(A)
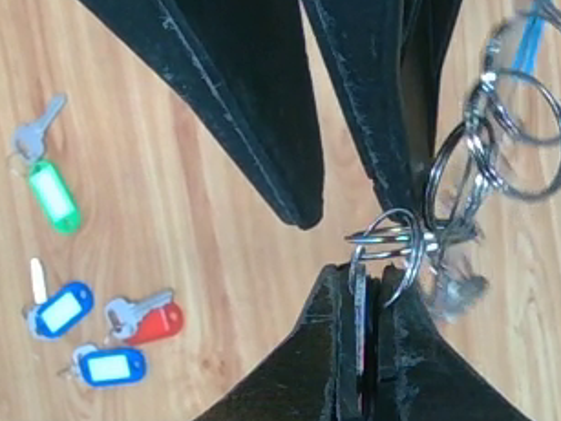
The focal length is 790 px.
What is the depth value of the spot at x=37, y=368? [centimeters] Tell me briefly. The spot at x=37, y=368 sits 54 cm from the camera.
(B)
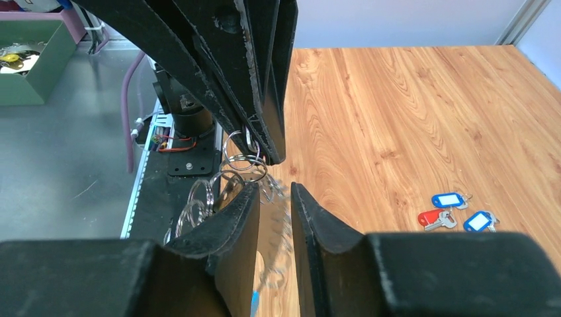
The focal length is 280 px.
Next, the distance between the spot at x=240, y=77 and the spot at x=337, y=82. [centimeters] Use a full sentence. The spot at x=240, y=77 and the spot at x=337, y=82 sit about 53 cm from each other.
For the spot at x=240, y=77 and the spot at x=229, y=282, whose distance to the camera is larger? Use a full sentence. Of the two, the spot at x=240, y=77 and the spot at x=229, y=282, the farther is the spot at x=240, y=77.
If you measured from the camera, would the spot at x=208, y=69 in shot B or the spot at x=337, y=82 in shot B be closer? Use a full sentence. In the depth comparison of the spot at x=208, y=69 in shot B and the spot at x=337, y=82 in shot B, the closer one is the spot at x=208, y=69 in shot B.
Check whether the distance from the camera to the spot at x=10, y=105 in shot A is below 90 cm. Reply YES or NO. YES
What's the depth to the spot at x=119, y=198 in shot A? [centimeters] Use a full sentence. In camera coordinates, the spot at x=119, y=198 in shot A has a depth of 49 cm.
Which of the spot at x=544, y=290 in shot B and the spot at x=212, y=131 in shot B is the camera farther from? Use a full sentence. Measured from the camera, the farther of the spot at x=544, y=290 in shot B and the spot at x=212, y=131 in shot B is the spot at x=212, y=131 in shot B.
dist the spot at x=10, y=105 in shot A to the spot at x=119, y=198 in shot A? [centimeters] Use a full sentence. The spot at x=10, y=105 in shot A and the spot at x=119, y=198 in shot A sit about 10 cm from each other.
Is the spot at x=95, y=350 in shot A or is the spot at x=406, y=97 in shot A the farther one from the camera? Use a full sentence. For the spot at x=95, y=350 in shot A versus the spot at x=406, y=97 in shot A, the deeper object is the spot at x=95, y=350 in shot A.
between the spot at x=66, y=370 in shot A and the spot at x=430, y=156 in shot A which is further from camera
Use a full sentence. Checking the spot at x=66, y=370 in shot A against the spot at x=430, y=156 in shot A, the farther from the camera turns out to be the spot at x=66, y=370 in shot A.
